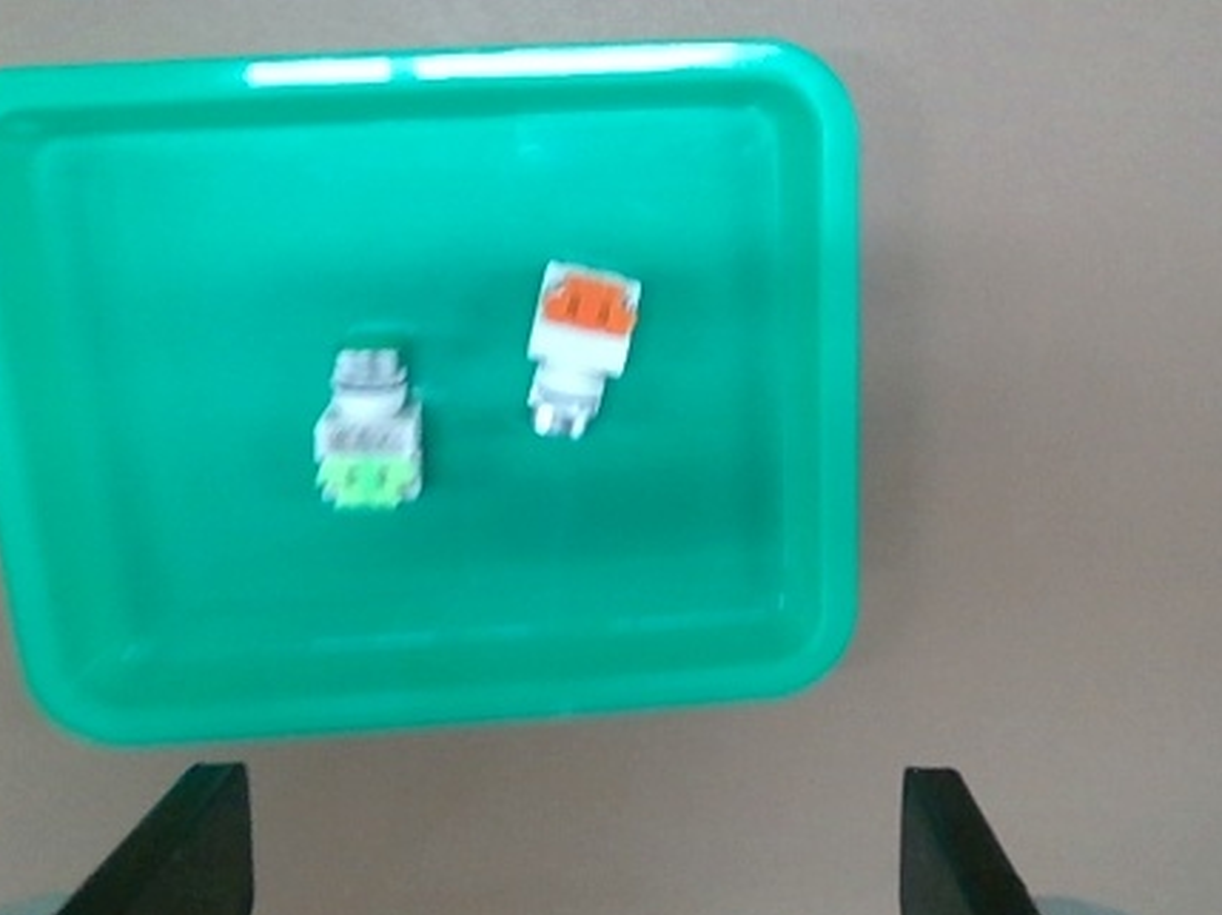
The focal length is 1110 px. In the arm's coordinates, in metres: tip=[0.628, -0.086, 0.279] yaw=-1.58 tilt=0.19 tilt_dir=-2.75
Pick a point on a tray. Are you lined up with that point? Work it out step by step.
Tray: at (417, 682)
Where the gripper would land: (569, 359)
Offset right in the picture ≈ -0.068 m
Offset up in the picture ≈ -0.135 m
Picture right, in the arm's axes = (cos(yaw), sin(yaw)) = (cos(-1.58), sin(-1.58)) = (-0.009, -1.000)
Picture up, in the arm's axes = (-sin(yaw), cos(yaw)) = (1.000, -0.009)
Move = offset right · picture right + offset up · picture up = -0.068 · (-0.009, -1.000) + (-0.135) · (1.000, -0.009) = (-0.134, 0.069) m
Goal = tip + move = (0.628, -0.086) + (-0.134, 0.069) = (0.494, -0.017) m
Length of the move = √((-0.134)² + 0.069²) = 0.151 m
Lined up (within 0.02 m)? 0.151 ≥ 0.02, so no
